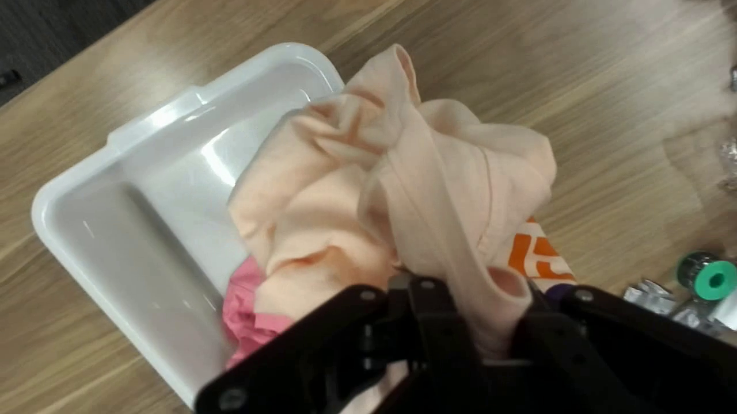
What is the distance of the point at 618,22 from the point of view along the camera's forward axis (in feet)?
1.334

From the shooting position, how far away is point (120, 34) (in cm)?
37.8

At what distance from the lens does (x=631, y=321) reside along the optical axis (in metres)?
0.108

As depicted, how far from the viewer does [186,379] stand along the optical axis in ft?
1.309

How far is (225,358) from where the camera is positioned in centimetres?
46.4

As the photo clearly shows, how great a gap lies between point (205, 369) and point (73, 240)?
6.95 inches

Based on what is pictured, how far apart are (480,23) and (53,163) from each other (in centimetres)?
43.3

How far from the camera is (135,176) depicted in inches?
16.17

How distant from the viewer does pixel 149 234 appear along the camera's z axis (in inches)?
17.11

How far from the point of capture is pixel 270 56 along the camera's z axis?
307mm

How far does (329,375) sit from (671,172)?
1.625 feet

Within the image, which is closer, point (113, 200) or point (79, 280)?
point (79, 280)

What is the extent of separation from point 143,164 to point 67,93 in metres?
0.098

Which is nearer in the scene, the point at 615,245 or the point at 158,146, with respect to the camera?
the point at 158,146

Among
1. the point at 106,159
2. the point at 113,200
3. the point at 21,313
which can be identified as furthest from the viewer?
the point at 21,313

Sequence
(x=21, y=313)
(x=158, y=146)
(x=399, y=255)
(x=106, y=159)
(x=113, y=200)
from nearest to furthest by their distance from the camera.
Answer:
(x=399, y=255) < (x=106, y=159) < (x=158, y=146) < (x=113, y=200) < (x=21, y=313)

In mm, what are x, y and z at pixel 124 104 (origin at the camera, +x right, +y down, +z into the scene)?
(-232, -100, 400)

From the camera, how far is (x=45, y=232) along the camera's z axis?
335 mm

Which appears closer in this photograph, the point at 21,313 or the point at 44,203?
the point at 44,203

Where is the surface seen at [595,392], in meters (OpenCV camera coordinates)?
(0.041, 0.033, 0.076)

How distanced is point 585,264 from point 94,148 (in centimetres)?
53.7

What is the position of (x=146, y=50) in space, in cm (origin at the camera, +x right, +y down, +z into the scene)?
(-20.4, -14.5, 38.6)

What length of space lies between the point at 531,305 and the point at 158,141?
1.000 feet
